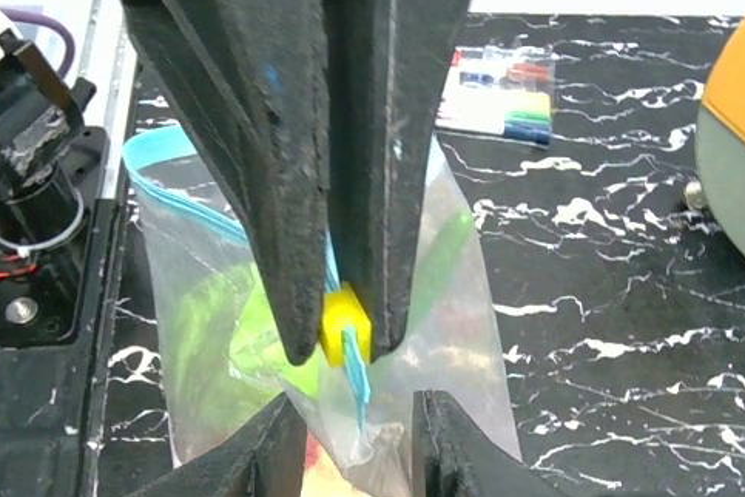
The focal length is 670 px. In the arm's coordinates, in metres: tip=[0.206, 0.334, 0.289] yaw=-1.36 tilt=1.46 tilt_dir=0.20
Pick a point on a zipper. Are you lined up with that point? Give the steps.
Zipper: at (357, 385)
Spot straight below the gripper: (357, 401)
Offset right in the picture ≈ -0.002 m
Offset up in the picture ≈ -0.012 m, ignoring height (the point only appears above the landing spot because of the viewpoint)
Picture right, in the arm's axes = (cos(yaw), sin(yaw)) = (cos(-1.36), sin(-1.36)) = (0.209, -0.978)
Picture up, in the arm's axes = (-sin(yaw), cos(yaw)) = (0.978, 0.209)
Move = offset right × picture right + offset up × picture up = -0.002 × (0.209, -0.978) + (-0.012) × (0.978, 0.209) = (-0.012, -0.001) m
New position = tip + move = (0.206, 0.334) + (-0.012, -0.001) = (0.194, 0.333) m
Distance to move = √((-0.012)² + (-0.001)²) = 0.012 m
Lined up (within 0.02 m)? 0.012 < 0.02, so yes
